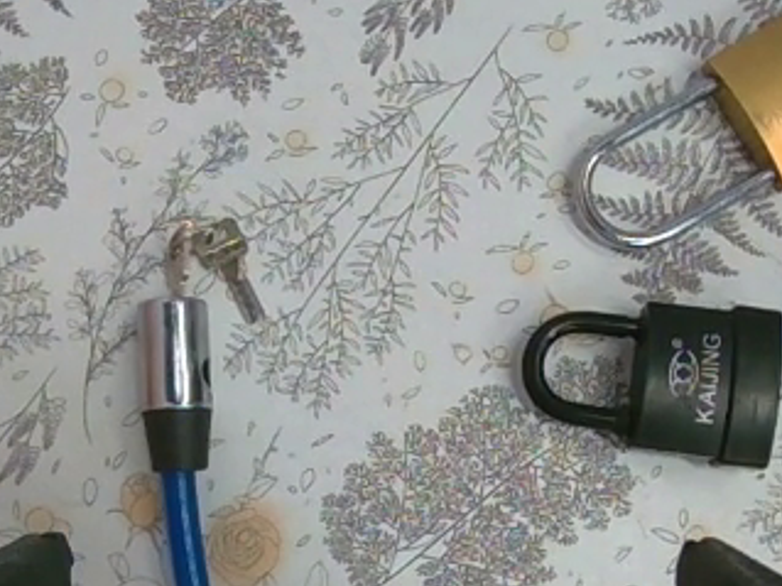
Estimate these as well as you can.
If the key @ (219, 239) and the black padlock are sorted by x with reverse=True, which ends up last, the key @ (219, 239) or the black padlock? The key
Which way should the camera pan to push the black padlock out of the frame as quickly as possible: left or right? Left
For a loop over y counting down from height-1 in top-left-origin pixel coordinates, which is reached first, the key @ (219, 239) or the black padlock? The black padlock
